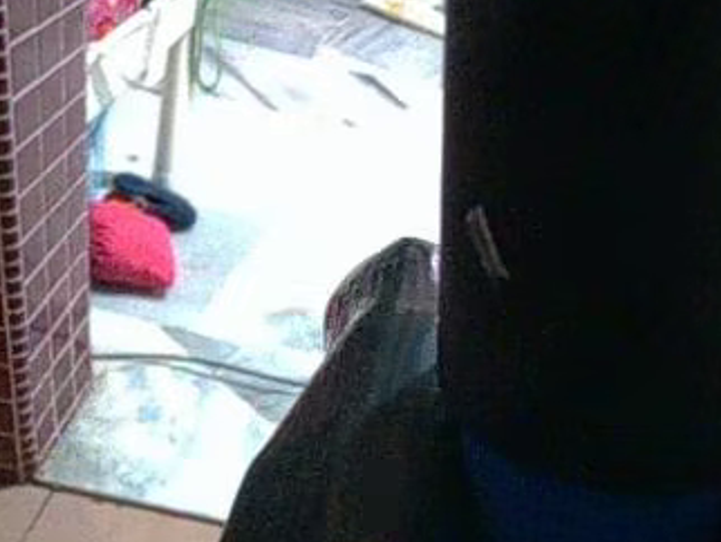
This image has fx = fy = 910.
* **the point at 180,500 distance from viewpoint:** 42.2 inches.
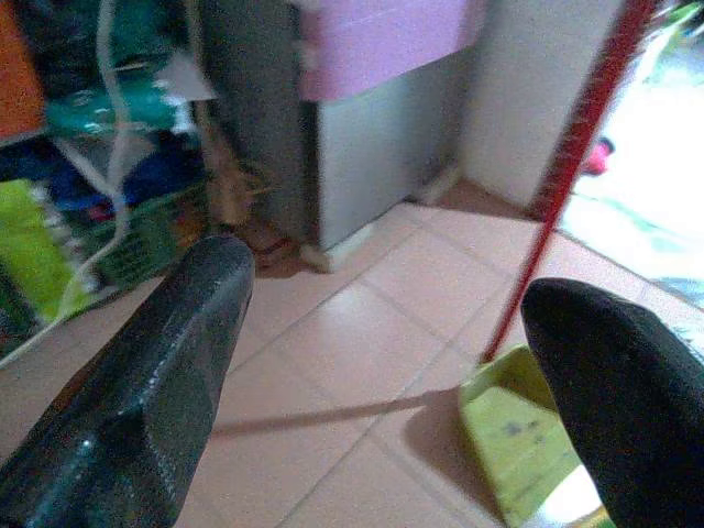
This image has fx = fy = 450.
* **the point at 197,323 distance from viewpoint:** 2.7 inches.
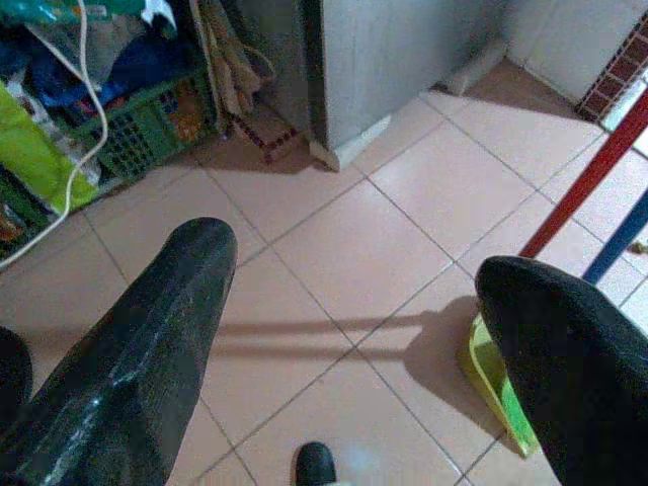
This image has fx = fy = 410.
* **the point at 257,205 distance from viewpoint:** 37.7 inches.
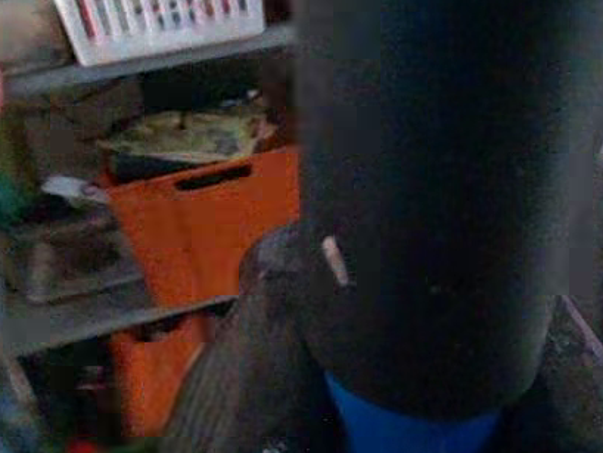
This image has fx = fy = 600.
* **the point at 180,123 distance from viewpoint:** 36.7 inches.
